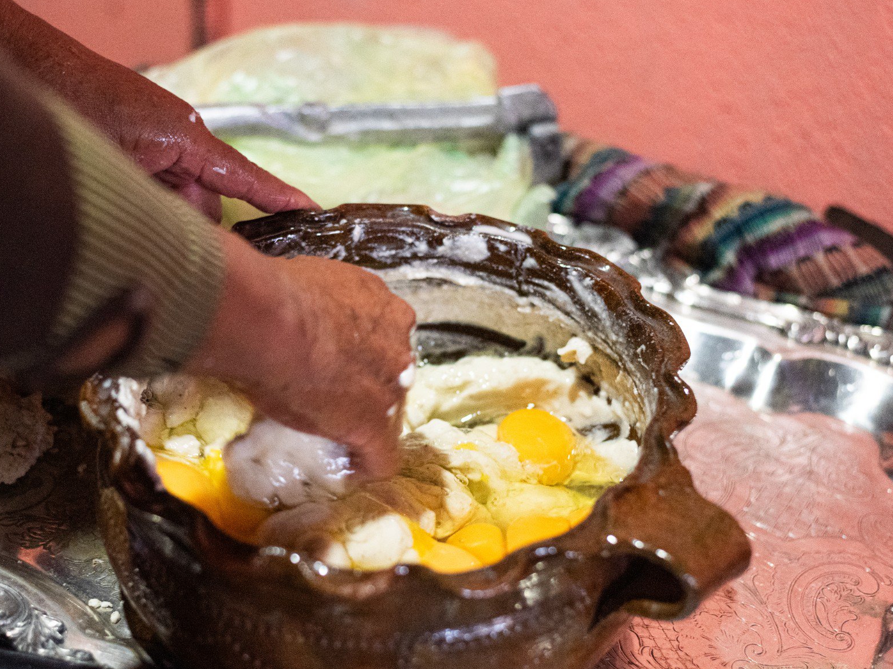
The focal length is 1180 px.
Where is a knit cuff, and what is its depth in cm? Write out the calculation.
Location: (136, 253)
Edges: (54, 97), (179, 365)
Size in the image = sqrt((179 - 54)**2 + (365 - 97)**2) = 296 px
Physical size ~ 10.1 cm
Distance = focal length * physical size / size in the image = 1180 * 10.1 / 296 = 40.3 cm
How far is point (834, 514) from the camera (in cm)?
63.5
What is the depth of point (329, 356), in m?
0.45
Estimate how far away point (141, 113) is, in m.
0.63
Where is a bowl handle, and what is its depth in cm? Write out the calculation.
Location: (669, 546)
Edges: (642, 616), (688, 473)
Size in the image = sqrt((688 - 642)**2 + (616 - 473)**2) = 150 px
Physical size ~ 5.7 cm
Distance = focal length * physical size / size in the image = 1180 * 5.7 / 150 = 44.8 cm
